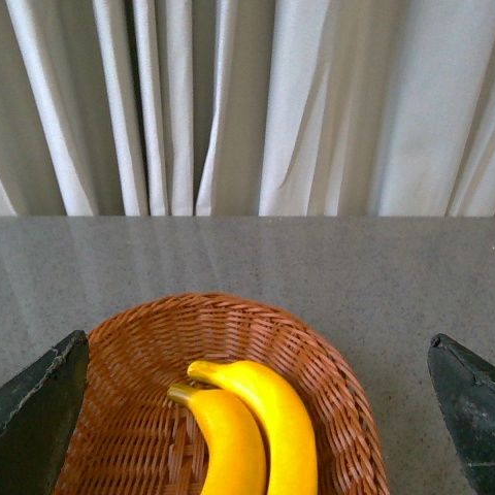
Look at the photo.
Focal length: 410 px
From the fingertips, how would one move along the gripper's axes to arrive at the wicker basket at (136, 443)? Answer in cm.
7.9 centimetres left, 22.4 centimetres down and 12.8 centimetres forward to reach the wicker basket at (136, 443).
how much up/down does the arm need to go, in the gripper frame, to face the yellow banana at (269, 396) straight on
Answer in cm.
A correction of 18.4 centimetres down.
Is the yellow banana at (269, 396) located at the right of the gripper, in this picture?
yes
Robot self-check: advance 7 centimetres in gripper direction; still short of the yellow banana at (269, 396)?
yes
